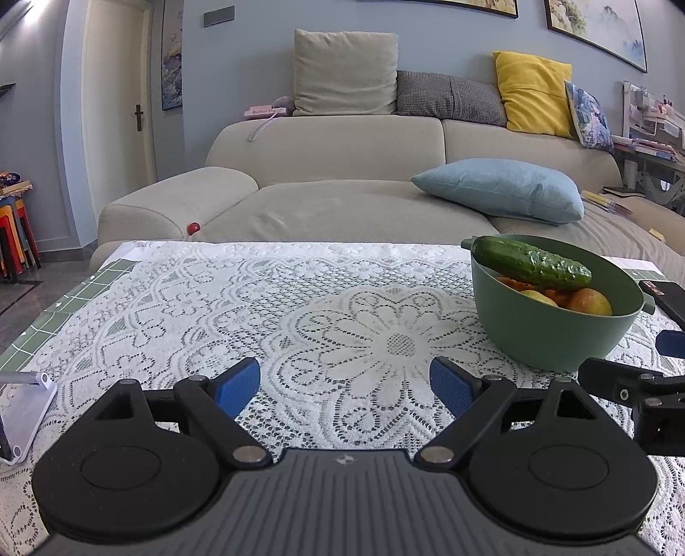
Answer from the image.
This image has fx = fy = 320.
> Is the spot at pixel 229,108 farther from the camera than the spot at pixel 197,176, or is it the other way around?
spot at pixel 229,108
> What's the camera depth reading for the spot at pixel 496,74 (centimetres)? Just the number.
111.7
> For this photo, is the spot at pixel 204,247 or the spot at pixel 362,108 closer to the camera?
spot at pixel 204,247
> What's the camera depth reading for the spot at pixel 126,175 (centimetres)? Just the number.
208.5
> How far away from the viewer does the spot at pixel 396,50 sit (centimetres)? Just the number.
109.3
